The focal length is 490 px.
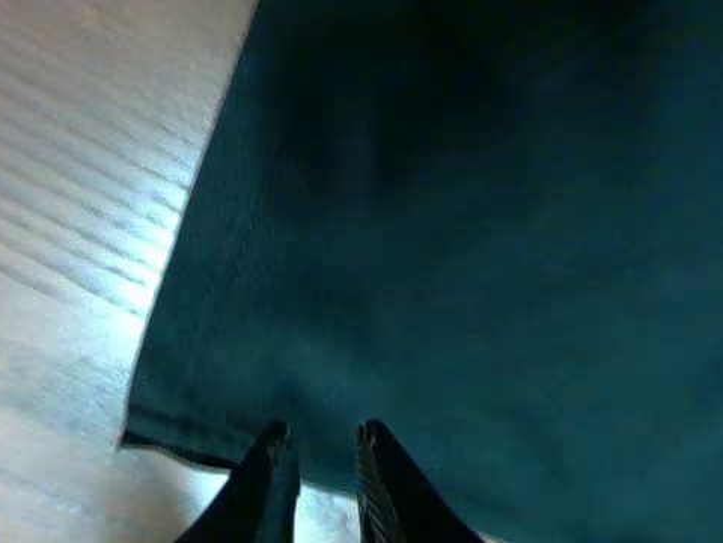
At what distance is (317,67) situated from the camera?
12.6 cm

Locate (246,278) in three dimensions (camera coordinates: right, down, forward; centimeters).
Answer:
(-3.5, 0.2, 14.4)

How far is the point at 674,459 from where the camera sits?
7.22 inches

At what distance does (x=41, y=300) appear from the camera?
140 millimetres

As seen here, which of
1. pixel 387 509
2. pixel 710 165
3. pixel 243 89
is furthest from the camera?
pixel 710 165

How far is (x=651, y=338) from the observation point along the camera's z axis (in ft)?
0.540

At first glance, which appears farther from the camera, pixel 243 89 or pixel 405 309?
pixel 405 309

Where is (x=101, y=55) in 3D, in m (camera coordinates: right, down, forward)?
(-0.066, -0.055, 0.119)

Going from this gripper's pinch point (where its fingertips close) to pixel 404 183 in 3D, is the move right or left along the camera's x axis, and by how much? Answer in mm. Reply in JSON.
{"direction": "right", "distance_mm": 20}

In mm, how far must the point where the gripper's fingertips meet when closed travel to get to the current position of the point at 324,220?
66

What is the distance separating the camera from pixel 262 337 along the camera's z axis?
0.151 m

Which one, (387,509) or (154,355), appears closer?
(387,509)

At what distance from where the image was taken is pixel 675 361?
0.169m

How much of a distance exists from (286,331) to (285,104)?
67 mm

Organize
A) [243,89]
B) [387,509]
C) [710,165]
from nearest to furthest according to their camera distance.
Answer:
[387,509]
[243,89]
[710,165]

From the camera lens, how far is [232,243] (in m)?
0.140

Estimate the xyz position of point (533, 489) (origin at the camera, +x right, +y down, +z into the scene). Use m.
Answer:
(0.063, 0.080, 0.183)

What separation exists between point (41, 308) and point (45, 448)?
53mm

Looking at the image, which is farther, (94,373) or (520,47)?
(94,373)

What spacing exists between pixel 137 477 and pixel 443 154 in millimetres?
148

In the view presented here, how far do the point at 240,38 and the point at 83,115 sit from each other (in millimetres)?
46

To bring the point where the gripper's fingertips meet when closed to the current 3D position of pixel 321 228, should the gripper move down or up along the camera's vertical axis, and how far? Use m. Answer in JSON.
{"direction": "up", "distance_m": 0.046}

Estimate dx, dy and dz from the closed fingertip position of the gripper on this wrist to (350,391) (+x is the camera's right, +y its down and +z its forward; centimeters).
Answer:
(0.4, 0.5, 6.6)

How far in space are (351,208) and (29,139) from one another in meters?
0.089

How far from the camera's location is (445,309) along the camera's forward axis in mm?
154

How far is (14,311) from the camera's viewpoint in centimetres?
14.0

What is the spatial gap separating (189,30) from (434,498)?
0.388ft
